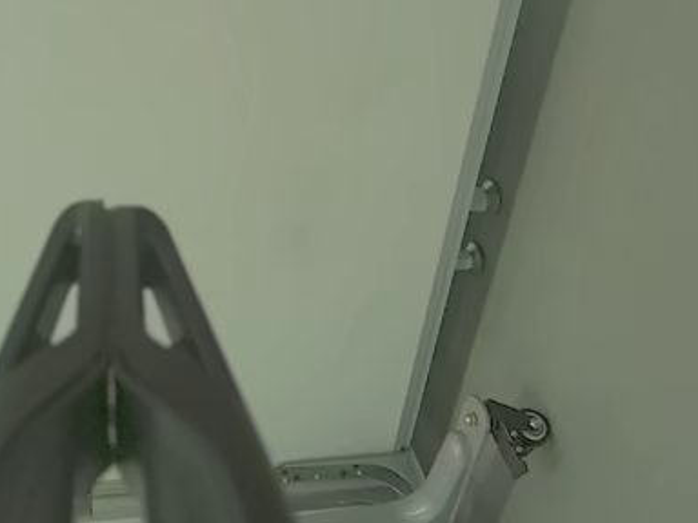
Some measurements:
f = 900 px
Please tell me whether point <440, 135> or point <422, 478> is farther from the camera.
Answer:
point <422, 478>
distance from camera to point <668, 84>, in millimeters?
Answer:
787
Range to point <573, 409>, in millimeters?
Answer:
978
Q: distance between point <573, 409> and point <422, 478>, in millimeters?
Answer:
283
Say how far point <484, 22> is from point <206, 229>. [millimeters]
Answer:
324
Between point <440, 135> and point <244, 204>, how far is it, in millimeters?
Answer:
200
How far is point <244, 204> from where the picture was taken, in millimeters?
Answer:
904
